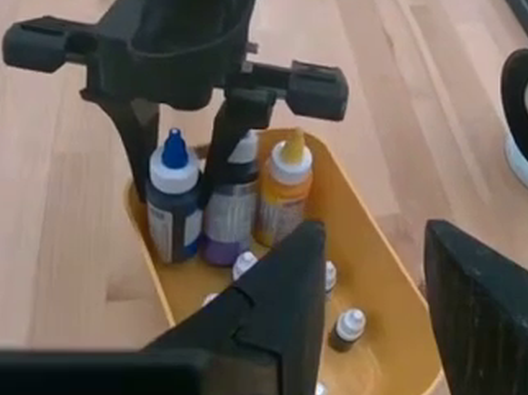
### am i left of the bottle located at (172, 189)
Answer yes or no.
No.

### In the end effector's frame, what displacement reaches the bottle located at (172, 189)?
Left: 0.102 m / down: 0.069 m / forward: 0.189 m.

